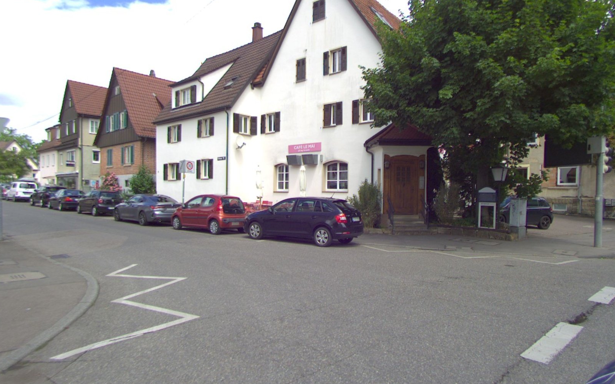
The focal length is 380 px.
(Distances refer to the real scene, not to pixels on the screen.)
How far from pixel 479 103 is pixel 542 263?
408 cm

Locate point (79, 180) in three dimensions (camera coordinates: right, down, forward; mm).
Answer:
(-22794, -1123, 37004)

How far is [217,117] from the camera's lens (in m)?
21.6

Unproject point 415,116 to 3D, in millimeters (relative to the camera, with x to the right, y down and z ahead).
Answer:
(3250, -2179, 11634)

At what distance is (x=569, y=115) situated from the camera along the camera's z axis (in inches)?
404

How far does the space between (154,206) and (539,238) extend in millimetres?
14739

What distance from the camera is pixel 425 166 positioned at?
15.9m

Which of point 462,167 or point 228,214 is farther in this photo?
point 462,167

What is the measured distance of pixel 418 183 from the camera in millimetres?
15948

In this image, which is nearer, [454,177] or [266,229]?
[266,229]

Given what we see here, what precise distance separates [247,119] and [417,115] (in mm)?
12232

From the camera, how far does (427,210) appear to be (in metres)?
15.9

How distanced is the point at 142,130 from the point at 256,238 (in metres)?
19.7

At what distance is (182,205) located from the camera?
49.5ft

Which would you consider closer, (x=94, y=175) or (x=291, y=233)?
(x=291, y=233)

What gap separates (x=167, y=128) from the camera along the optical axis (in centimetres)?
2518

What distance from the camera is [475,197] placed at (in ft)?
50.0

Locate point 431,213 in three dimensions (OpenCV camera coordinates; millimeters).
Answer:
(5513, 937, 17167)

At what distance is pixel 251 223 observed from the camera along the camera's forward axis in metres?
12.8

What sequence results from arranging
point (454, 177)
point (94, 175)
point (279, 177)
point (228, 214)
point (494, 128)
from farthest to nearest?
1. point (94, 175)
2. point (279, 177)
3. point (454, 177)
4. point (228, 214)
5. point (494, 128)

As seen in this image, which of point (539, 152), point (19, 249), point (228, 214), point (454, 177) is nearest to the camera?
point (19, 249)

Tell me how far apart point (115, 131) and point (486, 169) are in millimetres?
28090

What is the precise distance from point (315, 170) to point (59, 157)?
35.5 meters
